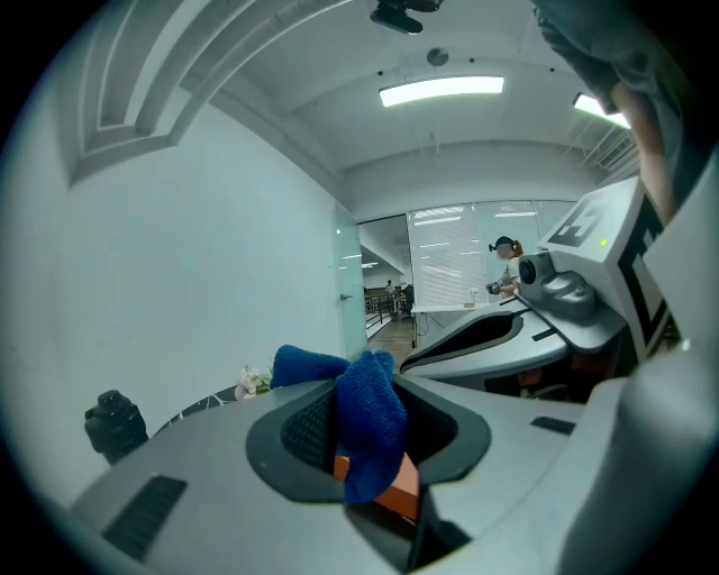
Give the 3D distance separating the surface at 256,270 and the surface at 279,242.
About 0.34 m.
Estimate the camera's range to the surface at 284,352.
About 0.10 m.
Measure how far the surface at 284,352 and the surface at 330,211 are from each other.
About 2.25 m.
